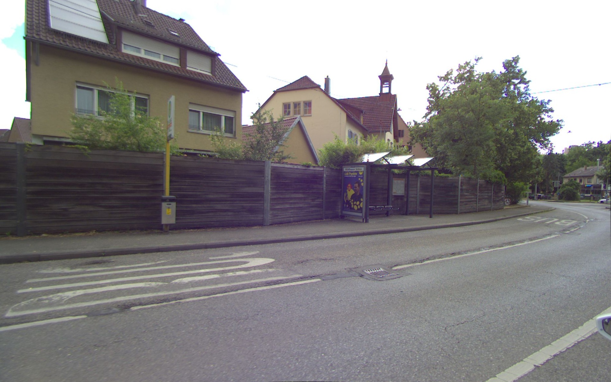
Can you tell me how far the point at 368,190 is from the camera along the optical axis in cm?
1504

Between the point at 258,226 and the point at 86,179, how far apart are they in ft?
15.0

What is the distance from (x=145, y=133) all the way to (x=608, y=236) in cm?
1537

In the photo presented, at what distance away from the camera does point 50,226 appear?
7464 millimetres

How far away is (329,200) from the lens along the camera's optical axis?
516 inches

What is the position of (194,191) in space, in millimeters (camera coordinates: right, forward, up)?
(-3287, 9099, 43)

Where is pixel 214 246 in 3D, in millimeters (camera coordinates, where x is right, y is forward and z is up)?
(-2203, 7383, -1194)

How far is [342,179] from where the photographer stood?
13.2 metres

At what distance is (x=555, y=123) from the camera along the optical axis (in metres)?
44.0

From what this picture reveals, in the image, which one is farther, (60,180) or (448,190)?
(448,190)

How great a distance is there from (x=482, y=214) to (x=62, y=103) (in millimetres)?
20353

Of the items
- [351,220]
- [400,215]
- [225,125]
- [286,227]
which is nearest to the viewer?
[286,227]

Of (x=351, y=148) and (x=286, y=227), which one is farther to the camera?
(x=351, y=148)

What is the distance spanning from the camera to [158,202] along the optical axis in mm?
8493

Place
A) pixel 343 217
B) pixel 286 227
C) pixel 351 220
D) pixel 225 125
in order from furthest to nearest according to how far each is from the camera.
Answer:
1. pixel 225 125
2. pixel 343 217
3. pixel 351 220
4. pixel 286 227

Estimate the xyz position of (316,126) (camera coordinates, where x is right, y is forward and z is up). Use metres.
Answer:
(0.88, 30.86, 6.29)

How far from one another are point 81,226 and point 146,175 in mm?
1902

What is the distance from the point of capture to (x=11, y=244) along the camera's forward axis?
6.21 metres

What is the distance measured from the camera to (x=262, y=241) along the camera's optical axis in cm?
806

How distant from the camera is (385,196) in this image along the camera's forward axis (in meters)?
15.1

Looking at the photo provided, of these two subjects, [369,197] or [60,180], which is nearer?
[60,180]

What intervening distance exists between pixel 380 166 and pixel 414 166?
200 cm

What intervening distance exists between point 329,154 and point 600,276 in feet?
31.0
